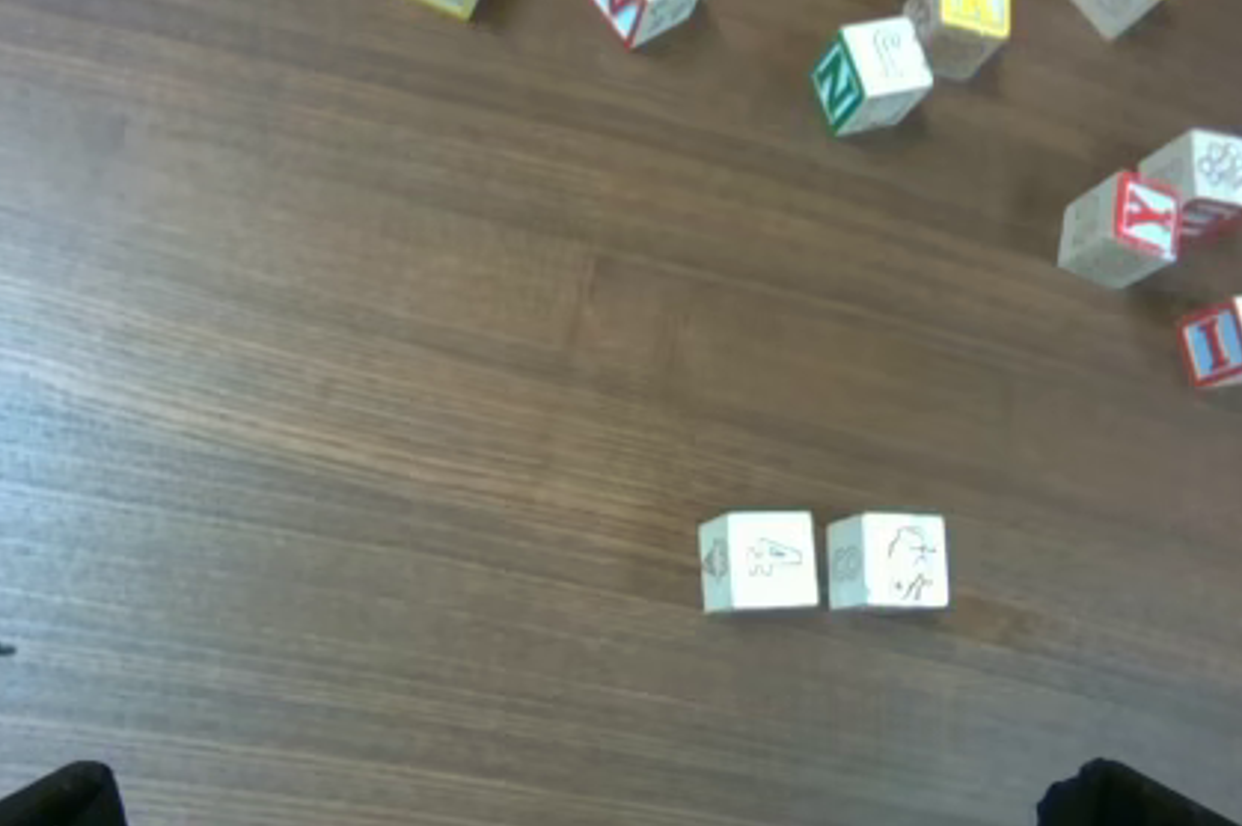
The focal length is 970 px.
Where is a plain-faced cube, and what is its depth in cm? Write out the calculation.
Pixel: (886, 557)
Edge pixels: (886, 515), (886, 607)
Apparent size = 607 - 515 = 92 px
Actual size ≈ 3.0 cm
Depth = focal length × actual size / apparent size = 970 × 3.0 / 92 = 31.6 cm
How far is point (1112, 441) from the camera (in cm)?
37.8
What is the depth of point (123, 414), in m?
0.30
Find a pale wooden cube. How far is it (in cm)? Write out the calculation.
Pixel: (1124, 218)
Edge pixels: (1118, 173), (1118, 286)
Apparent size = 286 - 173 = 113 px
Actual size ≈ 4.4 cm
Depth = focal length × actual size / apparent size = 970 × 4.4 / 113 = 37.8 cm
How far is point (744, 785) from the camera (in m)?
0.32
